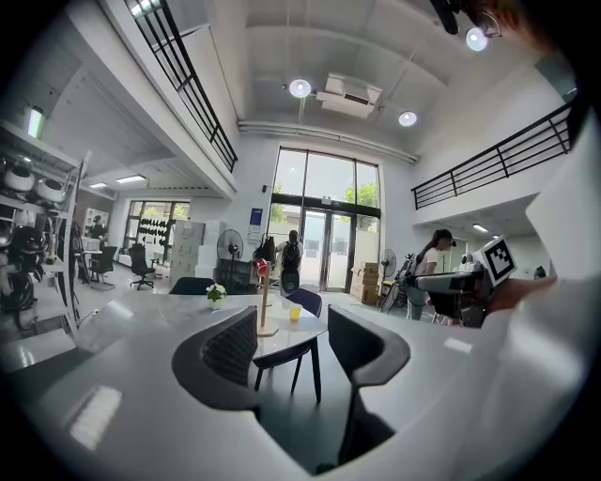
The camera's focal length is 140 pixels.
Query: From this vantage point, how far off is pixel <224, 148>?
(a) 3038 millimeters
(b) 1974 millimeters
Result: (a) 3038 millimeters
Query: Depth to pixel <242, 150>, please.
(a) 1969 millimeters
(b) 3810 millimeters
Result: (b) 3810 millimeters
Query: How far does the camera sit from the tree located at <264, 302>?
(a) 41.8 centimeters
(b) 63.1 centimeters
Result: (b) 63.1 centimeters
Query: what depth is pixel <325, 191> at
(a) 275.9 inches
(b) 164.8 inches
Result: (b) 164.8 inches
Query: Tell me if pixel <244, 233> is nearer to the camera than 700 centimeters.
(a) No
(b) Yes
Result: (b) Yes
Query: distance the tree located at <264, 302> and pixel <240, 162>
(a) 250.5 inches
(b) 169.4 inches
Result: (b) 169.4 inches
